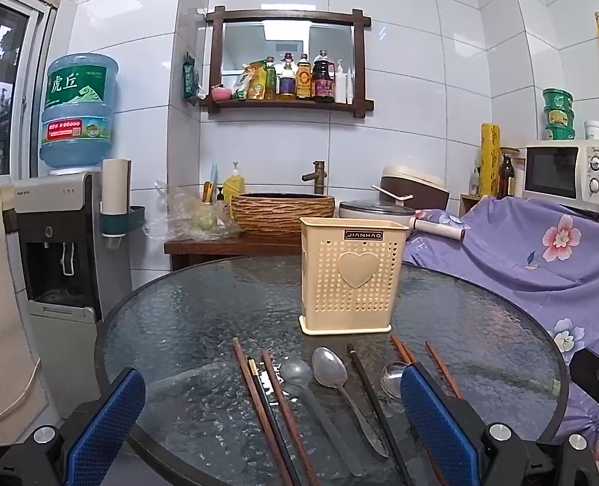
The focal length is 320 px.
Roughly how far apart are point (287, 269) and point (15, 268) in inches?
36.27

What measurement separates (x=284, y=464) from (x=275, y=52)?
5.183 feet

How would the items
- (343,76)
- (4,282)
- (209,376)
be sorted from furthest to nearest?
(343,76)
(4,282)
(209,376)

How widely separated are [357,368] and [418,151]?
134.7 cm

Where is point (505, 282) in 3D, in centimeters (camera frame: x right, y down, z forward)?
(64.7, 10.6, 84.0)

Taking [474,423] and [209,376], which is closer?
[474,423]

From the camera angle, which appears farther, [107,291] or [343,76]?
[343,76]

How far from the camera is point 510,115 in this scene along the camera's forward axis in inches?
48.84

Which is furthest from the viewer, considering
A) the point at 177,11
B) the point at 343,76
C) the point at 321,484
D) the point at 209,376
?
the point at 343,76

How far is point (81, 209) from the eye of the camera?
755 millimetres

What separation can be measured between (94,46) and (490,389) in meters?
1.542

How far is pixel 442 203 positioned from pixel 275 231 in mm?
728

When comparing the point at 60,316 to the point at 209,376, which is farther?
the point at 60,316

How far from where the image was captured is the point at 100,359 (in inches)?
12.77

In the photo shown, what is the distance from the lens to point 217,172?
4.687 feet

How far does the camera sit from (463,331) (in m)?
0.455

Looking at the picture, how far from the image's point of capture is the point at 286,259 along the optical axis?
2.800 feet

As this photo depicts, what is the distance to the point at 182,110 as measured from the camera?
3.667 ft

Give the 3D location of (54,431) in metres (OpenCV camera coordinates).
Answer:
(-0.066, 0.049, 0.055)

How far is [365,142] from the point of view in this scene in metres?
1.430

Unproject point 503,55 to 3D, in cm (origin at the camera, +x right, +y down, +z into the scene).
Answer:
(107.0, -100.5, 119.2)

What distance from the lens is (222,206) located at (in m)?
1.282

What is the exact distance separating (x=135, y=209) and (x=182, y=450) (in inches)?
37.52
